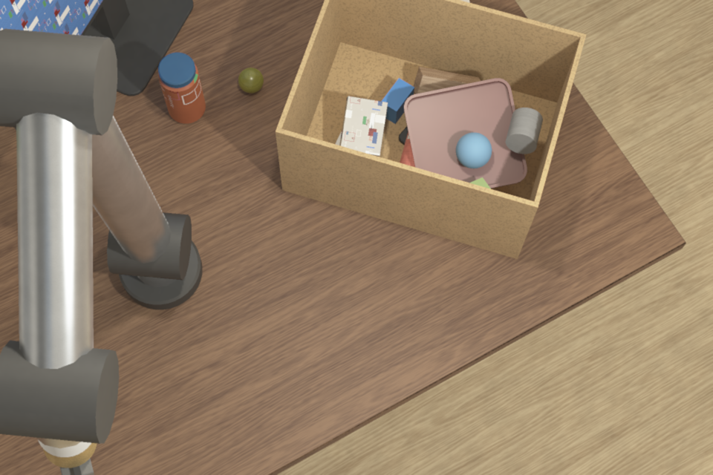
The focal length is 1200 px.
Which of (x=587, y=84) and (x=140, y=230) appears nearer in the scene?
(x=140, y=230)

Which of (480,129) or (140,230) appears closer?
(140,230)

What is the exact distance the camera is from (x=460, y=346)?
1.888 metres

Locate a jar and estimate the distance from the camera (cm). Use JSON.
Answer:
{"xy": [181, 87], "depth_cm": 190.6}

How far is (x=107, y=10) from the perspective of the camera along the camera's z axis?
1990 millimetres

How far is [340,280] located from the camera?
6.314 ft

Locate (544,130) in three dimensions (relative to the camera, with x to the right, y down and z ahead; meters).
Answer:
(0.317, -0.180, 2.020)

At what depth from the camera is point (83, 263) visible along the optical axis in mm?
1226

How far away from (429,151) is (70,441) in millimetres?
837

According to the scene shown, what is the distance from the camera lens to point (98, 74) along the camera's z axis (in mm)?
1190

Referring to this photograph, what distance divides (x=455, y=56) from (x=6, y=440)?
0.944m

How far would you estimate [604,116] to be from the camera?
10.028 feet

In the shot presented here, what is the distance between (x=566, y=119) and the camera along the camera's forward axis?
203.1 cm

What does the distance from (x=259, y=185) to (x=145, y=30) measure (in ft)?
1.159

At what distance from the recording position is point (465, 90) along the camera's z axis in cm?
191.9

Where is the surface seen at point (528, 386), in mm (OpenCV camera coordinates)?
(401, 347, 2804)

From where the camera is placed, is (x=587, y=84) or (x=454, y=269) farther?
(x=587, y=84)

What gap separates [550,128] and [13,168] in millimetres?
890
